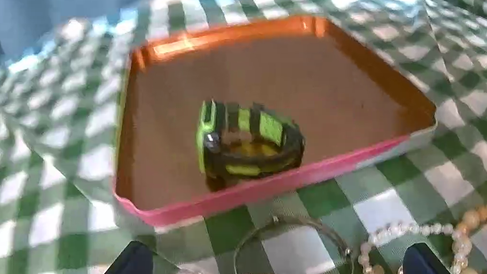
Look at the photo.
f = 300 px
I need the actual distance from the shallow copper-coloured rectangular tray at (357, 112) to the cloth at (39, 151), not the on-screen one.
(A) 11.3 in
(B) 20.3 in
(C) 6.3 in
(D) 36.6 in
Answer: (A) 11.3 in
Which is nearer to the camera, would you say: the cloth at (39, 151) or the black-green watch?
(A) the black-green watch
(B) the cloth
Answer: (A) the black-green watch
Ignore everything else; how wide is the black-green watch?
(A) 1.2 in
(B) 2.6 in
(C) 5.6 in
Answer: (B) 2.6 in
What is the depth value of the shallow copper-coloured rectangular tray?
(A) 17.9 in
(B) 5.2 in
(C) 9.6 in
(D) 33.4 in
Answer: (C) 9.6 in
